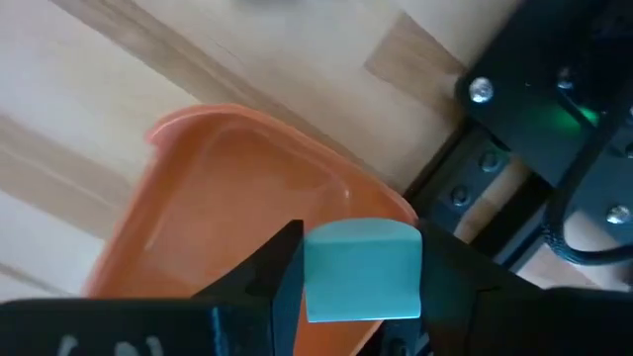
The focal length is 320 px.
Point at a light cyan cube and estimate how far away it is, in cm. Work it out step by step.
Position in the image: (363, 251)
Edge pixels: (363, 219), (363, 319)
Size in pixels = 319 - 219 = 100 px
Actual size ≈ 3.0 cm
Depth = focal length × actual size / size in pixels = 320 × 3.0 / 100 = 9.6 cm
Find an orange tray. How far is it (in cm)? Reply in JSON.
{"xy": [242, 176], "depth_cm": 16.0}
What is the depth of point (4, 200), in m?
0.152
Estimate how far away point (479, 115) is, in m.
0.142
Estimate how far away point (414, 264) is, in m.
0.090
